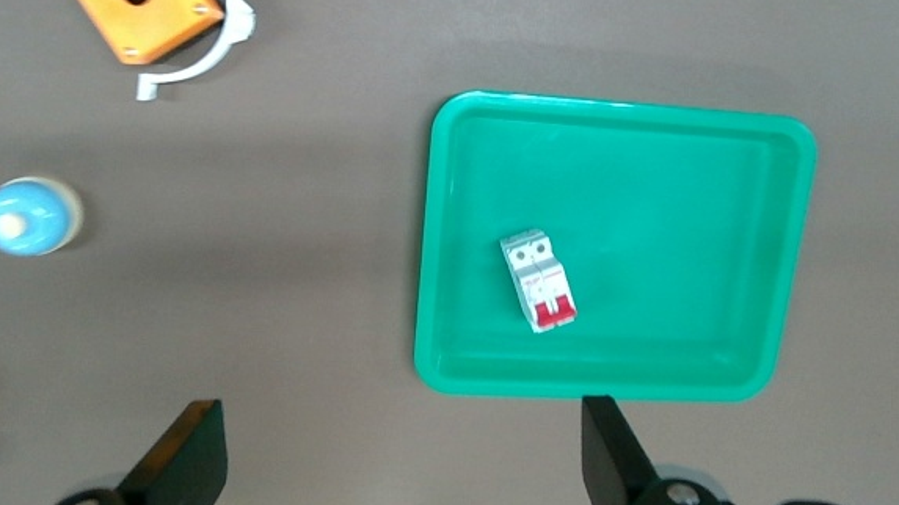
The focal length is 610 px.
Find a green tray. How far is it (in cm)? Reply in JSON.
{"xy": [691, 187], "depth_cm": 53.6}
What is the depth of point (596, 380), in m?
0.545
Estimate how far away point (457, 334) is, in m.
0.545
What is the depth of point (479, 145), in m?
0.513
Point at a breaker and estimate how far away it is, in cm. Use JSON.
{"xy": [537, 281], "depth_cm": 47.5}
